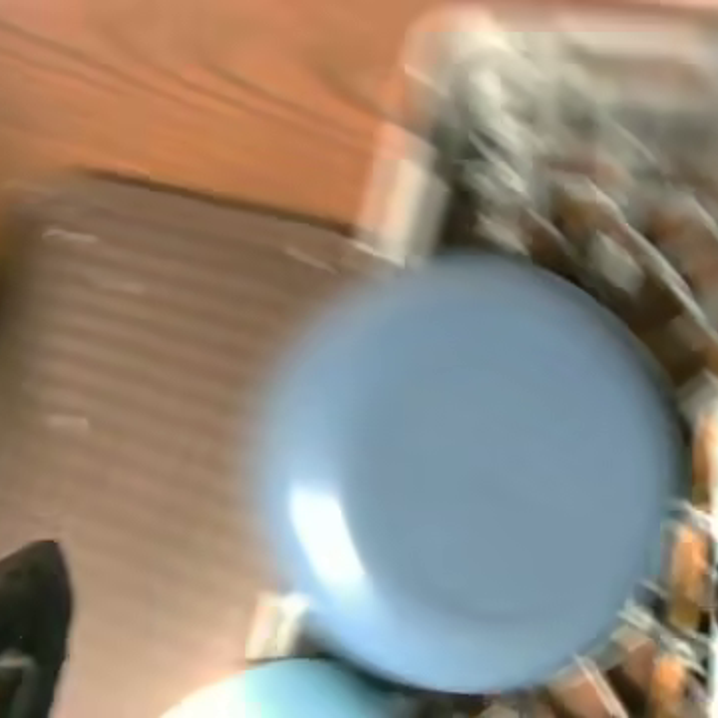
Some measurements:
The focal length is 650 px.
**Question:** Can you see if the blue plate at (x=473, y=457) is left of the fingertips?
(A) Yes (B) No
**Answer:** B

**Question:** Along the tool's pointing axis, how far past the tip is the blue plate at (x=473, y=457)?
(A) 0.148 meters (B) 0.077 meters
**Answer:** A

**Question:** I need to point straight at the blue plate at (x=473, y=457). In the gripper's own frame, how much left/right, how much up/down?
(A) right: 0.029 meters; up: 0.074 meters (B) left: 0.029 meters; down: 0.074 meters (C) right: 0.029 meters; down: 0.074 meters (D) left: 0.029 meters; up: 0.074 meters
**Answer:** C

